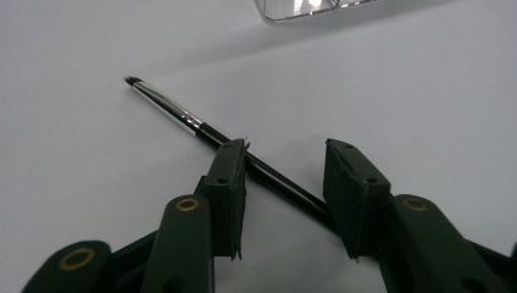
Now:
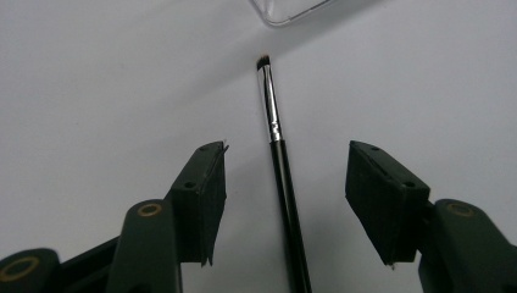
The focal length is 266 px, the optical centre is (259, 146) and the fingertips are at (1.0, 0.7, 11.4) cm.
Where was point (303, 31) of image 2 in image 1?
[299, 32]
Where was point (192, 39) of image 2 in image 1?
[190, 22]
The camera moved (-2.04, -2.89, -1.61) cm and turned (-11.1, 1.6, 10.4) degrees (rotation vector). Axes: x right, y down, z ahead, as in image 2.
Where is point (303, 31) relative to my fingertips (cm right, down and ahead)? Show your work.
In image 1: (299, 32)
Lens distortion: small
Corrected for the turn = (299, 32) rotated by (11.1, -1.6, -10.4) degrees = (267, -40)
Shift in y = -40 - 31 = -71 px
Pixels from centre = -40 - 146 = -186 px
Depth = (focal length × move down - pixels from centre × move ahead) / shift = (266 × (-2.89) - (-186) × (-1.61)) / (-71) = (-768.74 - 299.46) / (-71) = -1068.2 / (-71) = 15.0 cm
Right of the camera = (x - centre x) × depth / focal length = (303 - 259) × 15.0 / 266 = 2.5 cm
Down from the camera = (y - centre y) × depth / focal length = (31 - 146) × 15.0 / 266 = -6.5 cm
From the fingertips = (right, down, depth) - fingertips = (2.5, -6.5, 15.0) - (1.0, 0.7, 11.4) = (1.5, -7.2, 3.6) cm
Between the fingers? no
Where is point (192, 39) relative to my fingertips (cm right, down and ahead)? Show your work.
In image 1: (190, 22)
Lens distortion: small
Corrected for the turn = (190, 22) rotated by (11.1, -1.6, -10.4) degrees = (144, -31)
Shift in y = -31 - 39 = -70 px
Pixels from centre = -31 - 146 = -177 px
Depth = (focal length × move down - pixels from centre × move ahead) / shift = (266 × (-2.89) - (-177) × (-1.61)) / (-70) = (-768.74 - 284.97) / (-70) = -1053.71 / (-70) = 15.1 cm
Right of the camera = (x - centre x) × depth / focal length = (192 - 259) × 15.1 / 266 = -3.8 cm
Down from the camera = (y - centre y) × depth / focal length = (39 - 146) × 15.1 / 266 = -6.1 cm
From the fingertips = (right, down, depth) - fingertips = (-3.8, -6.1, 15.1) - (1.0, 0.7, 11.4) = (-4.8, -6.8, 3.7) cm
Between the fingers? no
